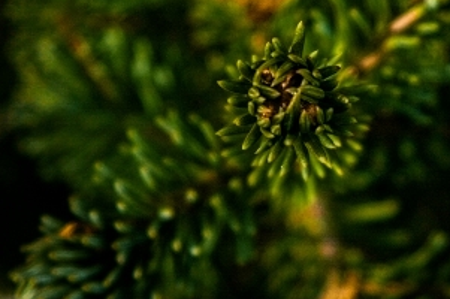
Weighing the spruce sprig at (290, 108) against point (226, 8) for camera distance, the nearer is the spruce sprig at (290, 108).
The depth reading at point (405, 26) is 20.6 centimeters.
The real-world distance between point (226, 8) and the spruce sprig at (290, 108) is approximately 8.3 centimeters.
